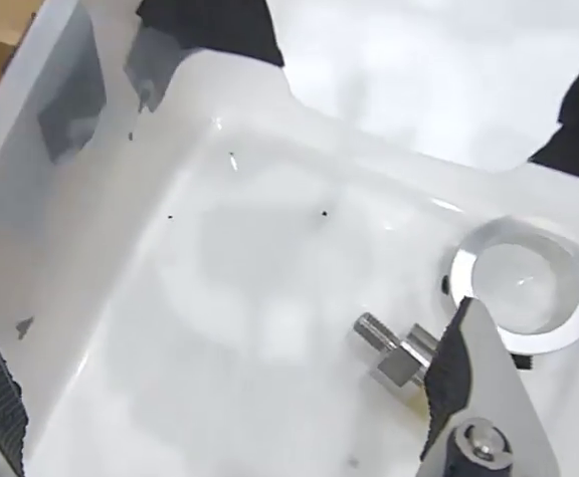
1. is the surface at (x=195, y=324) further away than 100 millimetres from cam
Yes.
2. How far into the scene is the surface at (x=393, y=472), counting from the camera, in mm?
181 millimetres.
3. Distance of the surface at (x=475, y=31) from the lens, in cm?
22.2 centimetres.
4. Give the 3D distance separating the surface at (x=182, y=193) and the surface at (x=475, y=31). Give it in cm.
14.1 centimetres.
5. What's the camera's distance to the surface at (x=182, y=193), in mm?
207 millimetres.
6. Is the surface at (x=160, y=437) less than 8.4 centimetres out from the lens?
No.
